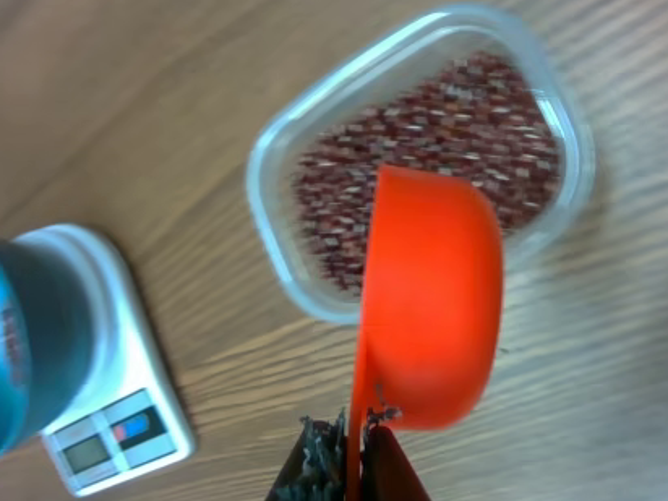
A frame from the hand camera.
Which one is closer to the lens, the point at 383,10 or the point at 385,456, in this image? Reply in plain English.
It looks like the point at 385,456 is nearer.
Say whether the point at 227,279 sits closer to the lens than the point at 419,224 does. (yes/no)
No
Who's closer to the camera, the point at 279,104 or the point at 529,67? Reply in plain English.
The point at 529,67 is closer.
